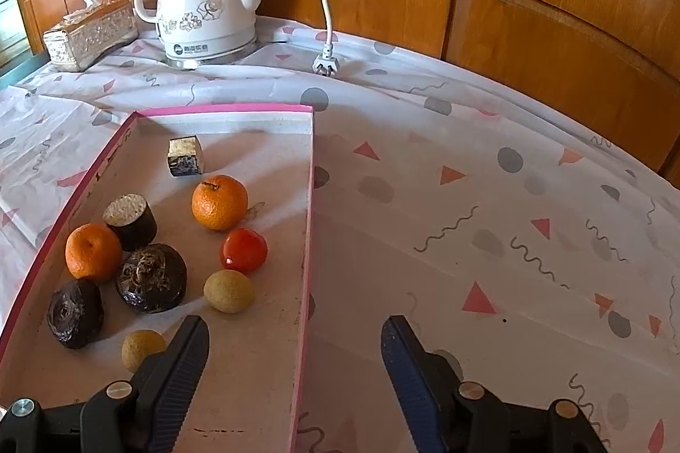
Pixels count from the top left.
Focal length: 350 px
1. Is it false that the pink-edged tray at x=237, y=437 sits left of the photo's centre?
No.
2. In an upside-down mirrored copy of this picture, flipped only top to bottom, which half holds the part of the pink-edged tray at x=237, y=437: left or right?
Left.
